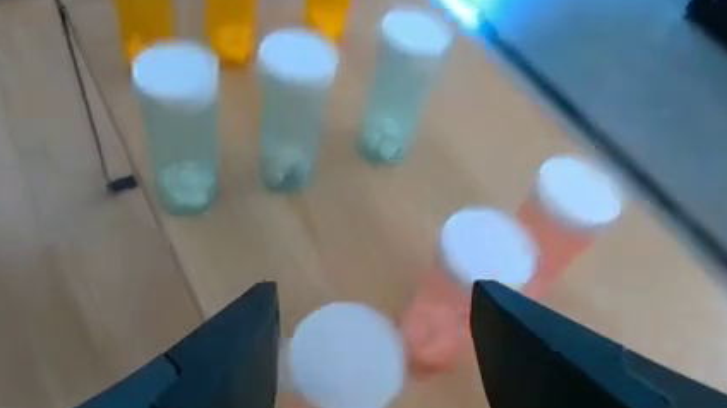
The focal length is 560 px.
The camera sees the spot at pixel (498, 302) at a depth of 10 cm.
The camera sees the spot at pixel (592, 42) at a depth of 227 cm.
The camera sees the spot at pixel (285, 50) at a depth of 18 cm.
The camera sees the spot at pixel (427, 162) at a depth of 25 cm.
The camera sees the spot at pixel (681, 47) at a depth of 236 cm.
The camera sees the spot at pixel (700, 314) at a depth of 23 cm.
